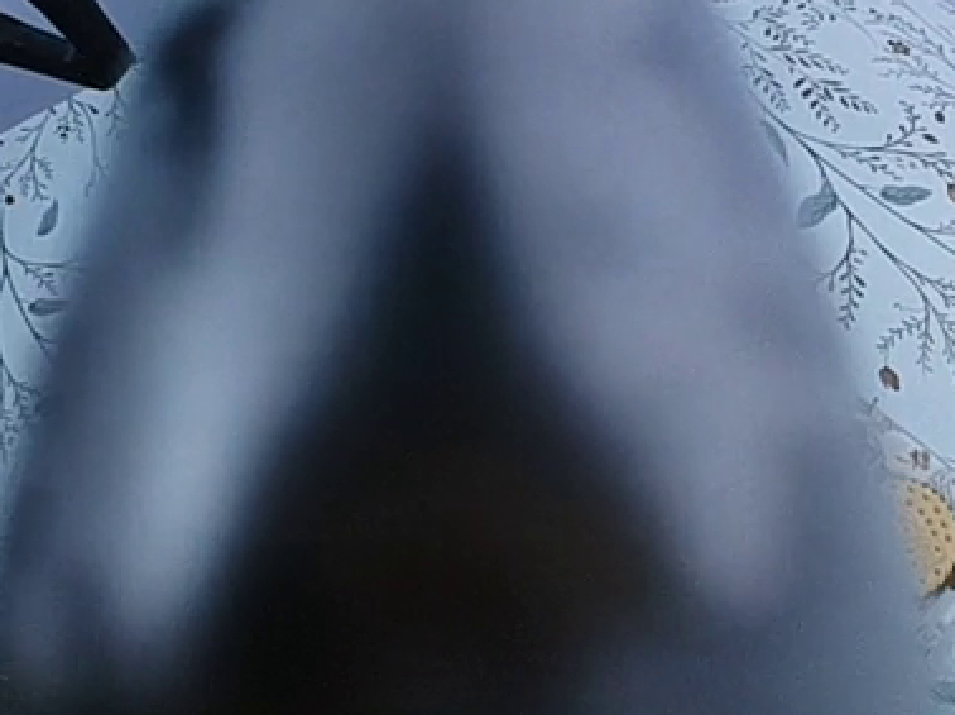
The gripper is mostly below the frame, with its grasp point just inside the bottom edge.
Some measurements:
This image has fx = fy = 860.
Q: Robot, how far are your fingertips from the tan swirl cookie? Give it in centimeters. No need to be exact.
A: 26
